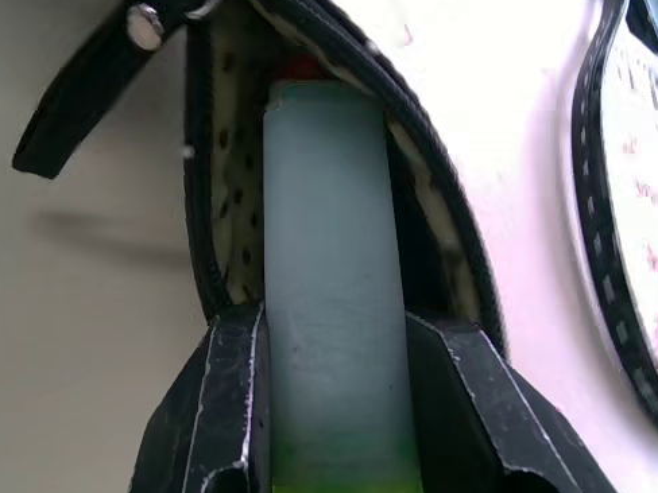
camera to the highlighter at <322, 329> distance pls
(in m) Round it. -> About 0.09 m
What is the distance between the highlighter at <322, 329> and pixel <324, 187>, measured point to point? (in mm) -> About 25 mm
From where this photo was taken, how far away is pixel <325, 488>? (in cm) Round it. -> About 8 cm
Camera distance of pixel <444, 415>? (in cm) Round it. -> About 7 cm
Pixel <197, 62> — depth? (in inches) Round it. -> About 4 in
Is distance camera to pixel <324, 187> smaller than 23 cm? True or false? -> True
